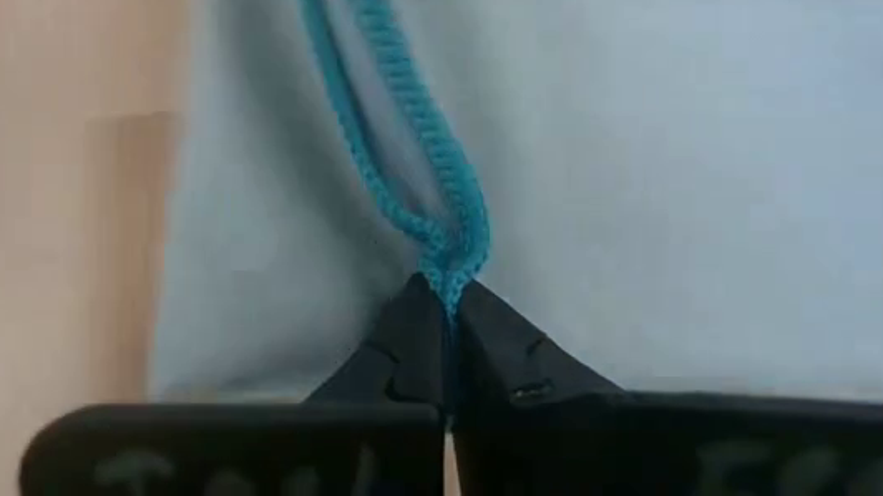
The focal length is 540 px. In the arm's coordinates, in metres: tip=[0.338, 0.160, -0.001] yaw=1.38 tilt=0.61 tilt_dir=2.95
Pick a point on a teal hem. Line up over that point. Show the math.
Teal hem: pixel (447, 238)
Going straight down, the gripper lands at: (424, 298)
Offset right in the picture ≈ 0.005 m
Offset up in the picture ≈ 0.014 m
Picture right, in the arm's axes = (cos(yaw), sin(yaw)) = (cos(1.38), sin(1.38)) = (0.190, 0.982)
Picture up, in the arm's axes = (-sin(yaw), cos(yaw)) = (-0.982, 0.190)
Move = offset right × picture right + offset up × picture up = 0.005 × (0.190, 0.982) + 0.014 × (-0.982, 0.190) = (-0.013, 0.008) m
New position = tip + move = (0.338, 0.160) + (-0.013, 0.008) = (0.325, 0.168) m
Distance to move = √((-0.013)² + 0.008²) = 0.015 m
Lined up before moving (within 0.02 m)? 0.015 < 0.02, so yes
